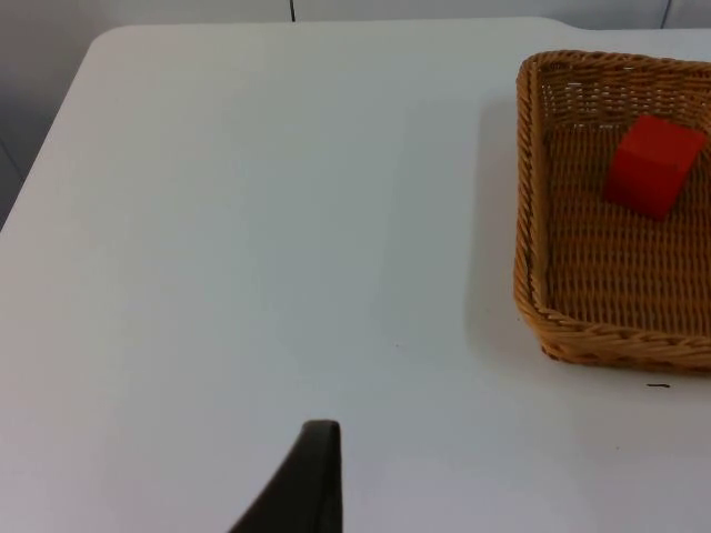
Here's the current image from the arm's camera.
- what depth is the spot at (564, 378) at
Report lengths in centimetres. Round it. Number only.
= 44
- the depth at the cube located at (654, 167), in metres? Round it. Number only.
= 0.47
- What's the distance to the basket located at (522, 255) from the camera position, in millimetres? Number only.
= 425
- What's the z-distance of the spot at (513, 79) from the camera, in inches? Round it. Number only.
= 26
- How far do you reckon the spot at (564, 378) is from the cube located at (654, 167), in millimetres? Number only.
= 161
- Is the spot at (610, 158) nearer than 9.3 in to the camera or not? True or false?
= false
